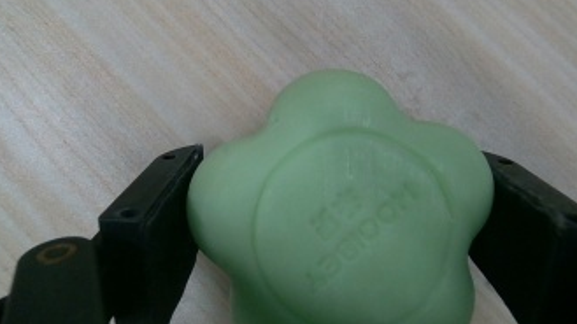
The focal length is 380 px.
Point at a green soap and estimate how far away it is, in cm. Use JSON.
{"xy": [341, 202], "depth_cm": 6.2}
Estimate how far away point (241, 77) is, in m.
0.109
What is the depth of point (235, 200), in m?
0.064
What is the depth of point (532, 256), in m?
0.070
